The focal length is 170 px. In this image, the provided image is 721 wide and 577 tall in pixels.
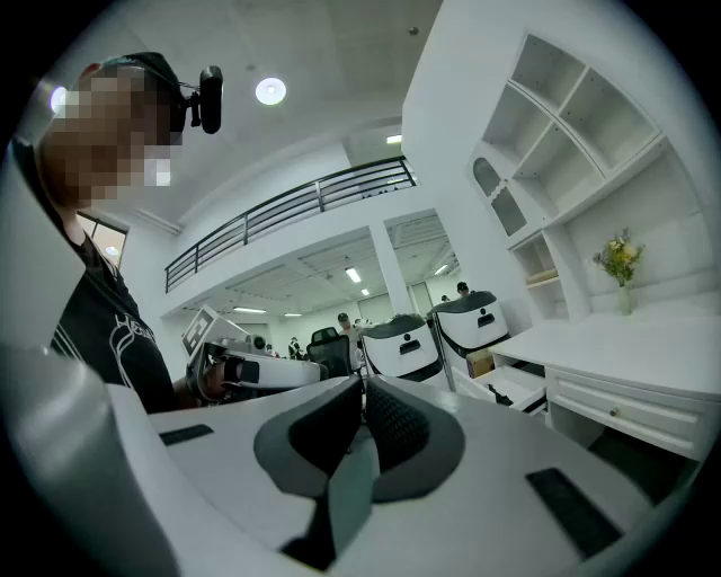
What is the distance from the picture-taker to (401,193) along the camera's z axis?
7.649 feet

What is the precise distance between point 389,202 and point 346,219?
2.242 ft

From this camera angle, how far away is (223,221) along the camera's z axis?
117.28 inches

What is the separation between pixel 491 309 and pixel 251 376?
5.257 ft

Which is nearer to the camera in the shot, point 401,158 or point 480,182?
point 480,182

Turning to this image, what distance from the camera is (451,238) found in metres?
2.086

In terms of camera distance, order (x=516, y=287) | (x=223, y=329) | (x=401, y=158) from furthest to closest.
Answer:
1. (x=401, y=158)
2. (x=516, y=287)
3. (x=223, y=329)

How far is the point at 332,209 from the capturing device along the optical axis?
7.924 ft

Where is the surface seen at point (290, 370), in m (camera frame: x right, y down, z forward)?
(-0.069, 0.076, 0.147)

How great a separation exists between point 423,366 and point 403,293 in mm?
1085

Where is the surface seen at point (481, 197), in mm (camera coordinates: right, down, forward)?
(841, -653, 964)

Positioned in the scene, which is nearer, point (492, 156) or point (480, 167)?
point (492, 156)

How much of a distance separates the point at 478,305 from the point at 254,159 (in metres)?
4.798

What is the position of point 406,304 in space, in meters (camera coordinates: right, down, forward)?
(0.561, 0.182, 2.115)

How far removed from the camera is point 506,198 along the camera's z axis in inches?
29.70

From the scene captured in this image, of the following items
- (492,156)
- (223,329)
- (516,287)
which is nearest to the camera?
(223,329)

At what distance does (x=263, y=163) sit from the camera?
9.909 feet

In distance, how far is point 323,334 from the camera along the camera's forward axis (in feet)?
6.564

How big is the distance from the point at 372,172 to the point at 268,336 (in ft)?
17.370

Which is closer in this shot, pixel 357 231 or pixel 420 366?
pixel 420 366

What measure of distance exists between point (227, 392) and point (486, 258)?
6.517 feet

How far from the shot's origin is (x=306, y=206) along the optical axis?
8.808 feet

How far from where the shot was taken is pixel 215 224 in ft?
9.838
